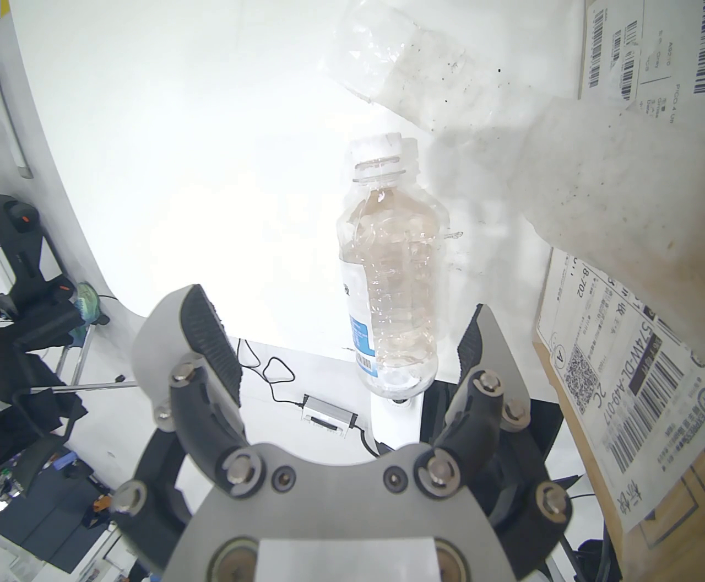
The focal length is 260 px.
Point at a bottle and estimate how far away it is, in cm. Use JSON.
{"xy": [388, 233], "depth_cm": 15.3}
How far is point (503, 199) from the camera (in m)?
0.173
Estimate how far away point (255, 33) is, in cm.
16.4
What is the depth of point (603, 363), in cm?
11.4
